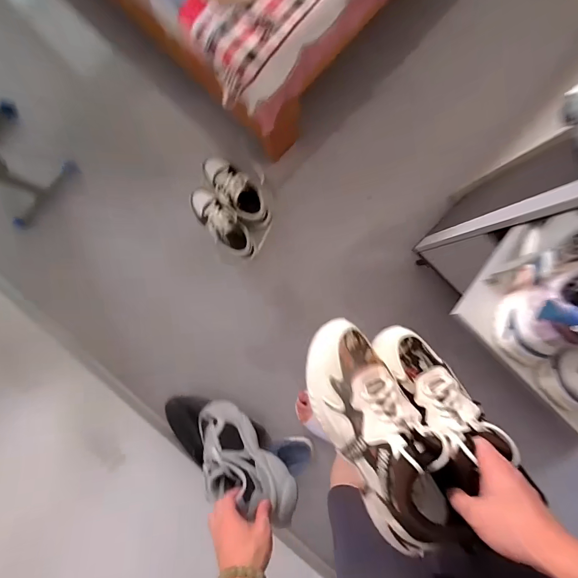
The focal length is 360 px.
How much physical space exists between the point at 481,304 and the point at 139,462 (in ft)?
3.135

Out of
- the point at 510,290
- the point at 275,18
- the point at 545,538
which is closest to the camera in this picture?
the point at 545,538

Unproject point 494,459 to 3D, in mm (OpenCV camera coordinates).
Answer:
(223, 185, 390)

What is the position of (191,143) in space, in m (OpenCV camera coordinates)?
(-0.464, -0.688, 1.704)

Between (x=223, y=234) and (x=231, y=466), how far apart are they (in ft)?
2.219

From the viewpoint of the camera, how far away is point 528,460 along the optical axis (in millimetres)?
1270

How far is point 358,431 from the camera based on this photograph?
41.9cm

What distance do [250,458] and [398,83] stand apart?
6.431 ft

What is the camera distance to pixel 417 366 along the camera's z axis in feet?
1.606

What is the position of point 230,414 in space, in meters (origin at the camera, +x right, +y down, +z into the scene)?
(-0.121, 0.260, 0.746)

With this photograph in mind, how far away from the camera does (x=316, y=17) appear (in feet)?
2.632

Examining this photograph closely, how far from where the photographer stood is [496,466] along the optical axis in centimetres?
38.4

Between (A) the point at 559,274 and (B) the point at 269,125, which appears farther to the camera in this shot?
(B) the point at 269,125

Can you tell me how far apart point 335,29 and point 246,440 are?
0.933 metres

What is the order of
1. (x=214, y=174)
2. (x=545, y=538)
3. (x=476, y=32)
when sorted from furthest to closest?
(x=476, y=32) > (x=214, y=174) > (x=545, y=538)

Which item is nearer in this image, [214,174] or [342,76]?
[214,174]

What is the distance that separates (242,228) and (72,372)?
59.4 centimetres

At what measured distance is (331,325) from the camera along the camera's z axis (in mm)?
468

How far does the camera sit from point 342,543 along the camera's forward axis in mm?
625

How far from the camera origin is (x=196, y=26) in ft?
2.602

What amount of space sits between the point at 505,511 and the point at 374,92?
79.22 inches

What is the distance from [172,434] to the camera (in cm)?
118.2

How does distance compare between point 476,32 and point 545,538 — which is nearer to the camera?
point 545,538
